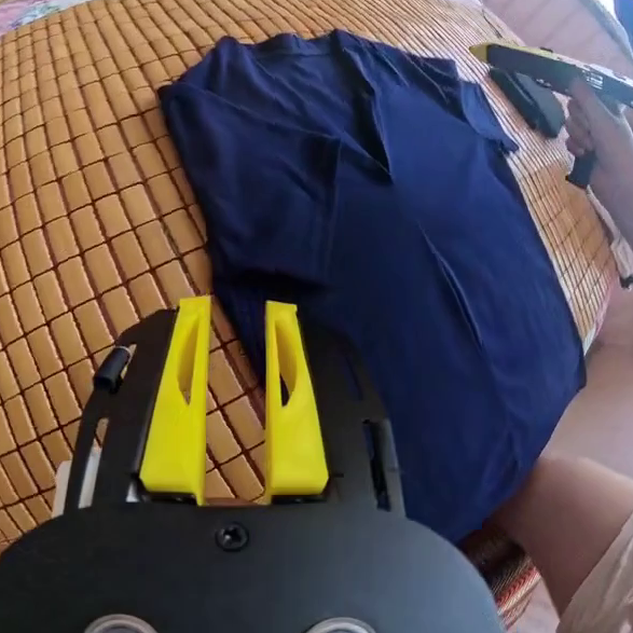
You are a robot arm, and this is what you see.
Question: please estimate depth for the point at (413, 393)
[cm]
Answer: 33.0cm

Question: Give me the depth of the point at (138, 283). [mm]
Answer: 252mm

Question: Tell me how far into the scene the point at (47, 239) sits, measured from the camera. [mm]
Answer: 219mm

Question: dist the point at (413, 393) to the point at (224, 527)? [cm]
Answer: 31.2cm

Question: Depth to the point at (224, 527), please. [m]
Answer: 0.048m

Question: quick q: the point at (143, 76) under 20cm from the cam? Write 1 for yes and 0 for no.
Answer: 0

